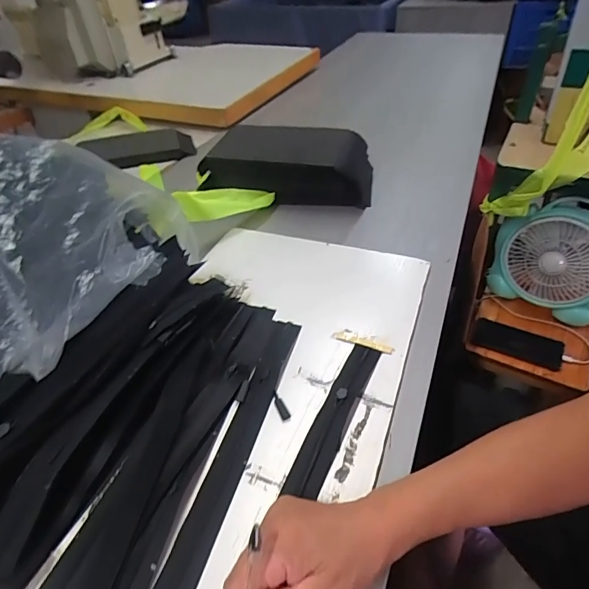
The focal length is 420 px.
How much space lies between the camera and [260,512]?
1.124 feet

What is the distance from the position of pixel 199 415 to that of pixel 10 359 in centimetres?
16.9

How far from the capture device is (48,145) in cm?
51.9

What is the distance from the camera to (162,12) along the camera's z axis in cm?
141.2

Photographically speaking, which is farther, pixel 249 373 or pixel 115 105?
pixel 115 105

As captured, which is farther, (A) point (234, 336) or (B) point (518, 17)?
(B) point (518, 17)

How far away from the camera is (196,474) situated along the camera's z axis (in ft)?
1.20

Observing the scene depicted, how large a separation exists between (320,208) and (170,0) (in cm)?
114.7

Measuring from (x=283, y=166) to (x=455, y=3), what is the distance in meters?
2.21

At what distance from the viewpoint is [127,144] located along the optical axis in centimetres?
96.6

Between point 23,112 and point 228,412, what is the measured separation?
1357mm

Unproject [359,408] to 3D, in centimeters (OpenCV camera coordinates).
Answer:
(6.5, 11.3, 41.0)

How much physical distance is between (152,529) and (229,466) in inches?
3.03

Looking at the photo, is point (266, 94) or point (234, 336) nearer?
point (234, 336)

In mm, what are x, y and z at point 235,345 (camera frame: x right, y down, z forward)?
(-67, 57, 468)

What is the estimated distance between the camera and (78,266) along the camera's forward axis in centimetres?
41.0

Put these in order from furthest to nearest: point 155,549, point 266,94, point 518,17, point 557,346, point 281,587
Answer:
point 518,17 → point 266,94 → point 557,346 → point 155,549 → point 281,587

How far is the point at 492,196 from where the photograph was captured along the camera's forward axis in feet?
2.76

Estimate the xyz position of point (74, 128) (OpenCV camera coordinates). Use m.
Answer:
(-0.668, -0.503, 1.261)

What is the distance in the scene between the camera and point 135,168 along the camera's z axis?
2.889 feet

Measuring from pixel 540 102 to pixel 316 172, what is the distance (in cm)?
65.6

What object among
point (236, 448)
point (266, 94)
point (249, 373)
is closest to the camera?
point (236, 448)

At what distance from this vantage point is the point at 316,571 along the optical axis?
25.8 cm
